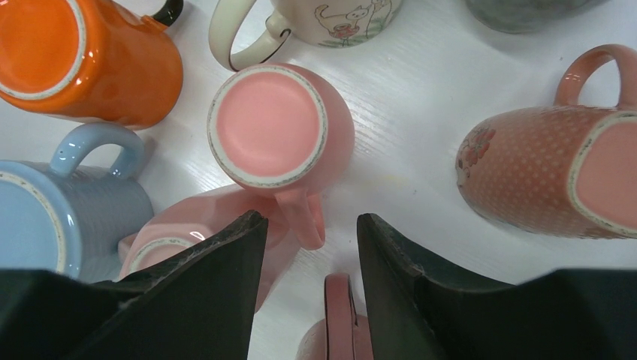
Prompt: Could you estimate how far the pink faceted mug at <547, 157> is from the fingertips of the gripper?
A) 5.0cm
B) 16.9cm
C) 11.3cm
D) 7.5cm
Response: C

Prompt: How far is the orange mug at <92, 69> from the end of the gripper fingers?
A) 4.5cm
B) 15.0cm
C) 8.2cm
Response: B

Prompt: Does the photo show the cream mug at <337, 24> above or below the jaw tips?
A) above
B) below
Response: A

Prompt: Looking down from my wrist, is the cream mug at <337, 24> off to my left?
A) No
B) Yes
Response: A

